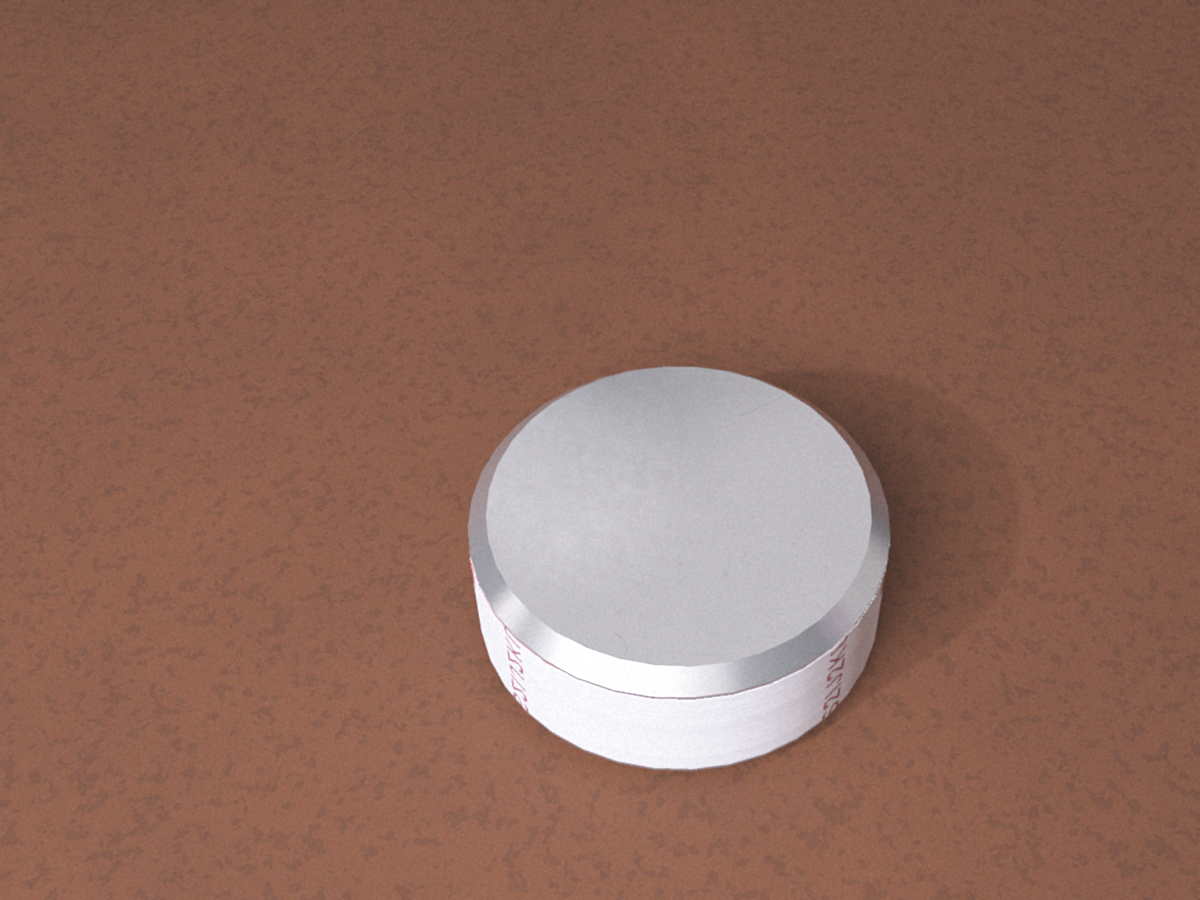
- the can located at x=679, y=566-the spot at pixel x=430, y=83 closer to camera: The can located at x=679, y=566
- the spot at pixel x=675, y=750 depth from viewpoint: 0.309m
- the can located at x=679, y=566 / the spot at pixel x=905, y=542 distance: 0.070m
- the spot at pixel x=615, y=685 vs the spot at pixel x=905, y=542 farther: The spot at pixel x=905, y=542
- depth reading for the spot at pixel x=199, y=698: 0.335m
